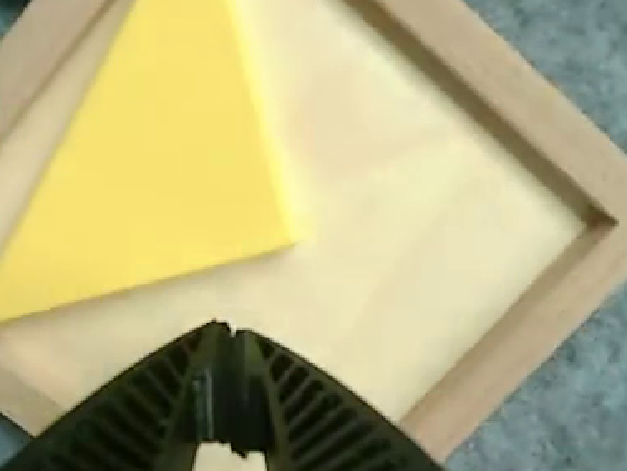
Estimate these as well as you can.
Can you tell how far the point at <110, 53> is from the camera? Tell me briefly.
=> About 13.4cm.
Estimate depth: the point at <123, 143>. Tell me briefly.
=> Somewhere near 13.8cm.
please estimate depth for the yellow triangle seen at <156, 138>
Tell me briefly.
=> Roughly 13.8cm from the viewpoint.
Is the point at <116, 171> less than 6.7cm out from the lens?
=> No
